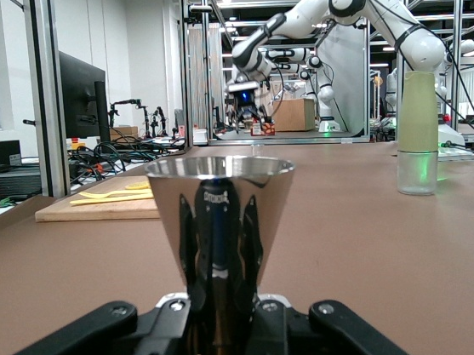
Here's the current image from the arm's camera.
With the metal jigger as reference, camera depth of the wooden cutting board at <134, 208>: farther.
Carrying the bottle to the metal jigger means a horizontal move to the left in the frame.
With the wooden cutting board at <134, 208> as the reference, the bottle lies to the right in the picture.
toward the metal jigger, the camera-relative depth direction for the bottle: closer
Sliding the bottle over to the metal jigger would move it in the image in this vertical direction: down.
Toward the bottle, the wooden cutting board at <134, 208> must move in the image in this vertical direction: up.
